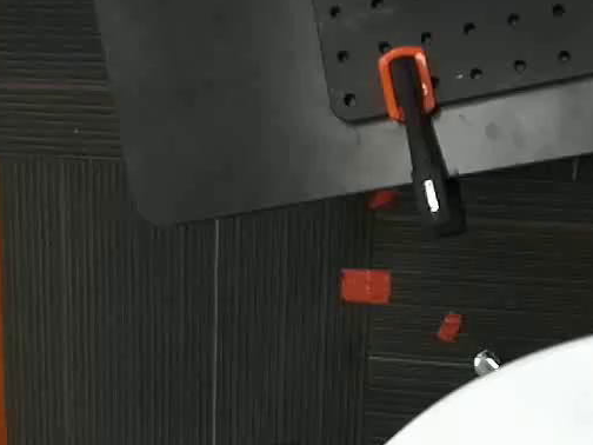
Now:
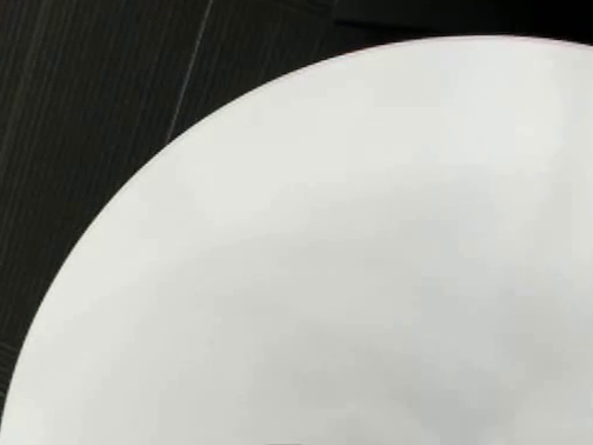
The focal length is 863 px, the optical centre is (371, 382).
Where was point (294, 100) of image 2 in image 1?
[450, 429]
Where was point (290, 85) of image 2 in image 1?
[443, 417]
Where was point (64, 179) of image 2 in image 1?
[129, 377]
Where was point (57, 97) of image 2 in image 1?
[100, 305]
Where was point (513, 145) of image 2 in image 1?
out of view
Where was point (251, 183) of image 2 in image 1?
out of view
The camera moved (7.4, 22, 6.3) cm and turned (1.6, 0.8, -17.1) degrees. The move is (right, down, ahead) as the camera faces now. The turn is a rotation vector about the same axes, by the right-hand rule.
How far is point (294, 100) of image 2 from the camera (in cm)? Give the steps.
Same point in image 1: (450, 429)
Lens distortion: small
With the camera's turn undone = (450, 429) rotated by (-1.6, -0.8, 17.1) degrees = (417, 472)
Disparity in y = 472 - 100 = 372 px
Pixels from centre = 472 - 382 = 90 px
Depth = (focal length × move down - pixels from centre × move ahead) / disparity = (863 × 22 - 90 × 6.3) / 372 = (18986 - 567) / 372 = 18419 / 372 = 49.5 cm
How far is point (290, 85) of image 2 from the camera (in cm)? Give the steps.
Same point in image 1: (443, 417)
Lens distortion: small
With the camera's turn undone = (443, 417) rotated by (-1.6, -0.8, 17.1) degrees = (414, 459)
Disparity in y = 459 - 85 = 374 px
Pixels from centre = 459 - 382 = 77 px
Depth = (focal length × move down - pixels from centre × move ahead) / disparity = (863 × 22 - 77 × 6.3) / 374 = (18986 - 485.1) / 374 = 18500.9 / 374 = 49.5 cm
